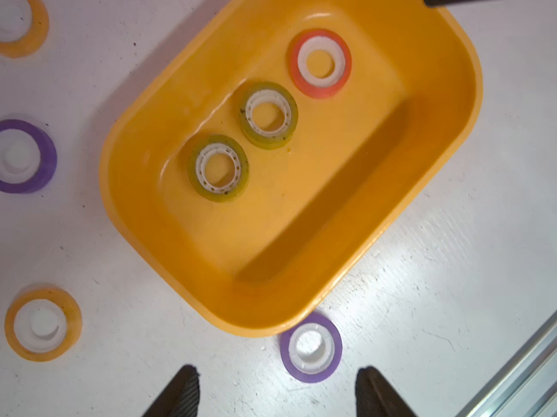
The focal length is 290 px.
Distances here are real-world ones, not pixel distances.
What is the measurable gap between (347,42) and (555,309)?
30.1 centimetres

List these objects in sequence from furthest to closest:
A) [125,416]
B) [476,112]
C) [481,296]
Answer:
[481,296], [125,416], [476,112]

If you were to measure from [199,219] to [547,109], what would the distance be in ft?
1.089

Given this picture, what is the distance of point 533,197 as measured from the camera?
271mm

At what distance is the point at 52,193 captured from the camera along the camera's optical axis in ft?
0.759

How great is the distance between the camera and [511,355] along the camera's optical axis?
26.5cm

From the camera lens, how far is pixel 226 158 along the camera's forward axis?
9.46 inches

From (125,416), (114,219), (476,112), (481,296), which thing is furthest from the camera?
(481,296)

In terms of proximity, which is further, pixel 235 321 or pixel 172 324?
pixel 172 324

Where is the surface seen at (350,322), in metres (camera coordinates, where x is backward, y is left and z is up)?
(-0.251, -0.064, -0.095)

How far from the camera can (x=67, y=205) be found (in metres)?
0.232

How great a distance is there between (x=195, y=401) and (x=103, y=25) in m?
0.273

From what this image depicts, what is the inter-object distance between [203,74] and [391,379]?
0.282 metres

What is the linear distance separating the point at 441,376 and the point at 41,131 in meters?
0.391

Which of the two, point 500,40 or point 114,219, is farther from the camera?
point 500,40

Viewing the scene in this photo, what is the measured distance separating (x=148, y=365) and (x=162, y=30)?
0.261 m

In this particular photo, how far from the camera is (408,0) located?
225 millimetres

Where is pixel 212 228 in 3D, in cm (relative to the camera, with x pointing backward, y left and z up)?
(-24.0, 5.5, -1.6)

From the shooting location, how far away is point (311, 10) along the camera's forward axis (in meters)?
0.247

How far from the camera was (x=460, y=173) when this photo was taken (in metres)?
0.265

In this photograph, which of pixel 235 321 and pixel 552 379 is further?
pixel 552 379

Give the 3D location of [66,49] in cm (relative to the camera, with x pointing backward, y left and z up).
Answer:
(-23.6, 17.1, 12.0)

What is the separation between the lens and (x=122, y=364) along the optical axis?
23.2cm
